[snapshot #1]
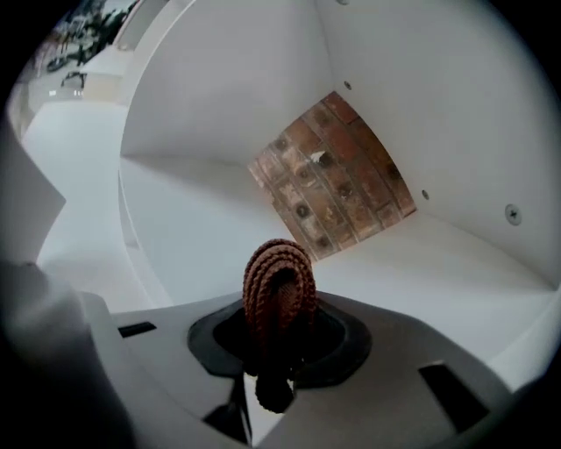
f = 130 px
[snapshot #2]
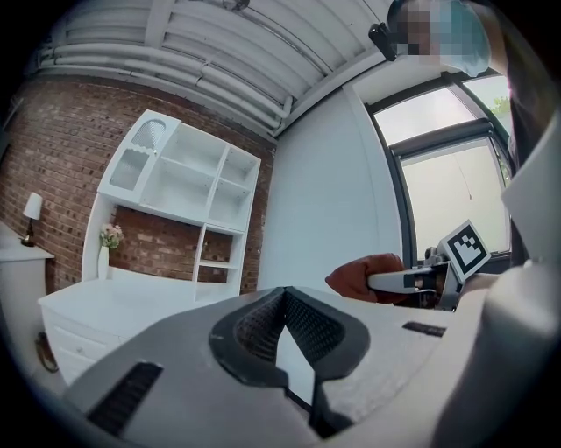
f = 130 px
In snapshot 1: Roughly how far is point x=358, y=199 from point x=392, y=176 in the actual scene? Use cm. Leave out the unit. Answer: 9.5
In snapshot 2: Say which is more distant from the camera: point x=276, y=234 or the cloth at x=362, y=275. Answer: point x=276, y=234
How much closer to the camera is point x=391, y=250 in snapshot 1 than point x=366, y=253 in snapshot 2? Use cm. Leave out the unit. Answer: 43.4
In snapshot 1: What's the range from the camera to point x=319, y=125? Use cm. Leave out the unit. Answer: 26.4
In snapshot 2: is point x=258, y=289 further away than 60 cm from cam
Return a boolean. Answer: True
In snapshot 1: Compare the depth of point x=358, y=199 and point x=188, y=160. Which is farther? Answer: point x=358, y=199
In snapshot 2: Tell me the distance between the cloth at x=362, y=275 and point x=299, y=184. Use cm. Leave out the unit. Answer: 101.2
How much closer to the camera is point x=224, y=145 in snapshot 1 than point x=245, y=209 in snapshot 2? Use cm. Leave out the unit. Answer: 82.1
